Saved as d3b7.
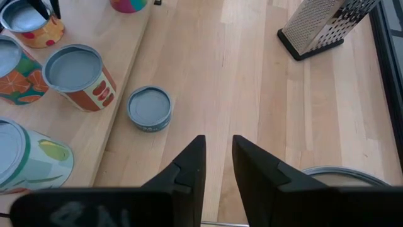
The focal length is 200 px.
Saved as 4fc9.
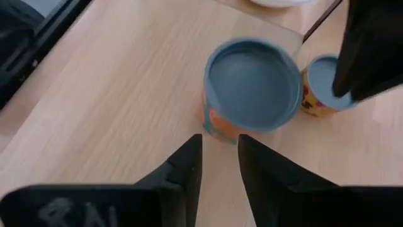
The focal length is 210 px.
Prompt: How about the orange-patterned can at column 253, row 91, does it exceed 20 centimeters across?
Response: No

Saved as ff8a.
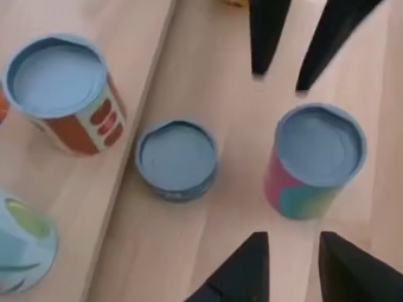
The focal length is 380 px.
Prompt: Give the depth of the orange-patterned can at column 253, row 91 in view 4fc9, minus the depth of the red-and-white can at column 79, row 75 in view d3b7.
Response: -10.2 centimeters

